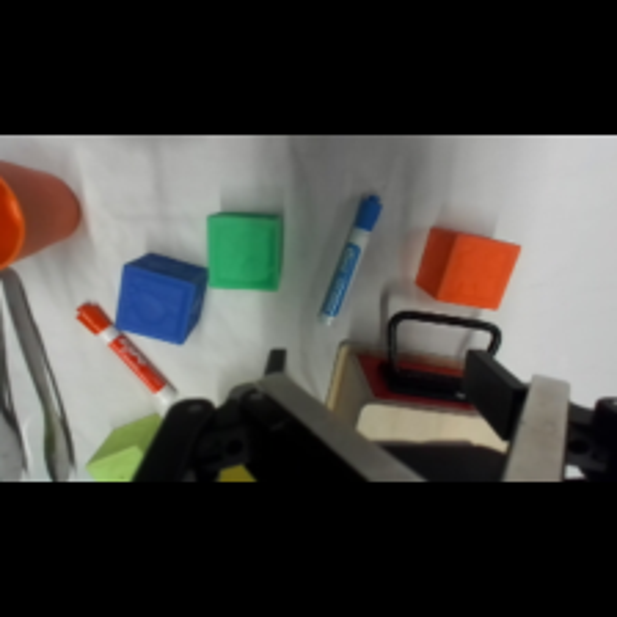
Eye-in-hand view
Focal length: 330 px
From the camera, how far is the small orange-red solid cube at column 455, row 268? (in centimetres) Round it. Leave out the unit.

26

Any idea how far the green cube at column 246, row 252 is from the blue-and-white marker pen at column 370, row 210? (in centimetres) Round it. Leave out the unit.

11

The green cube at column 246, row 252 — how wide is it in reality? (in centimetres) Round it. Leave out the unit.

5

